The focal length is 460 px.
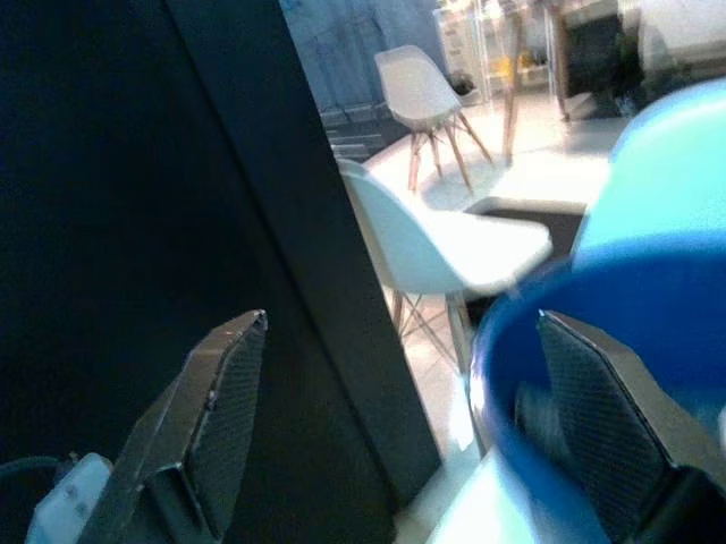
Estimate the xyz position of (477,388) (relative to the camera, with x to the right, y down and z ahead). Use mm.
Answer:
(71, 74, 292)

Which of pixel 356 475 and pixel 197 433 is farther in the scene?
pixel 356 475

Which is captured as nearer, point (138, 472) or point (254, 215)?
point (138, 472)

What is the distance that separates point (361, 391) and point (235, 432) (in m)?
0.808

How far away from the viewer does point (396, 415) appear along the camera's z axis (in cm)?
94.2

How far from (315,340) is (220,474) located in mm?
720

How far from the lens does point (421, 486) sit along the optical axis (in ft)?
3.550

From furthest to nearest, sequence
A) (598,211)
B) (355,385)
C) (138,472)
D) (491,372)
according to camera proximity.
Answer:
(355,385), (598,211), (491,372), (138,472)

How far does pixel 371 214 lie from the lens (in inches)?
33.48

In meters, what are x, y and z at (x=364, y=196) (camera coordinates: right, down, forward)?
(0.002, -0.131, 0.825)

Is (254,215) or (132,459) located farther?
(254,215)

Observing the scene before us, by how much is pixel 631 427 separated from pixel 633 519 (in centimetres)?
1.5

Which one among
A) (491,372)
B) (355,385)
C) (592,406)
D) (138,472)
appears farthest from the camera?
(355,385)

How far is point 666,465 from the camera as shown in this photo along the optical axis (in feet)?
0.219

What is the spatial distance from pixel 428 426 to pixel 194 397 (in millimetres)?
1010

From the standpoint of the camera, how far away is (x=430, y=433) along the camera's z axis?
1027 mm

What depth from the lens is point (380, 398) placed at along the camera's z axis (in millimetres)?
905

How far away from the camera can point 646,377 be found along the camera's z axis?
0.269ft

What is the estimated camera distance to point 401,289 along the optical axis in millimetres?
948

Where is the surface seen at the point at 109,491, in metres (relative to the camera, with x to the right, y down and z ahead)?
(-0.037, 0.032, 0.069)

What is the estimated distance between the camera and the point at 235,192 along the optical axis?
24.74 inches

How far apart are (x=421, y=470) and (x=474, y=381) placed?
33.17 inches

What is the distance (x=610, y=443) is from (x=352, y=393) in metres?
0.801
